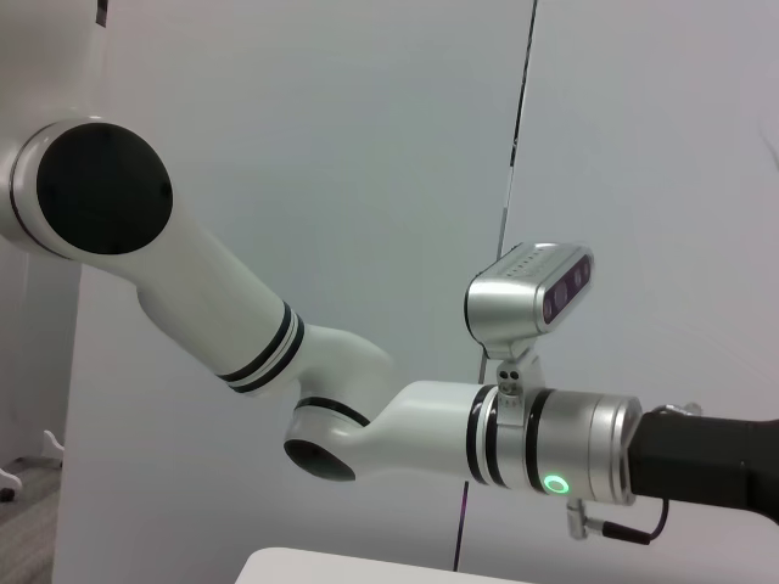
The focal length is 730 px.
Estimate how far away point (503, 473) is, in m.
0.404
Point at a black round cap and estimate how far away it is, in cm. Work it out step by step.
Location: (101, 187)
Opposite edges: (37, 189), (171, 189)
Apparent size = 171 - 37 = 134 px
True size: about 5.8 cm
Distance from the camera = focal length * true size / apparent size = 730 * 5.8 / 134 = 31.6 cm
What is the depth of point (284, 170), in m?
0.701
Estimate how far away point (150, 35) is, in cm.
69.7
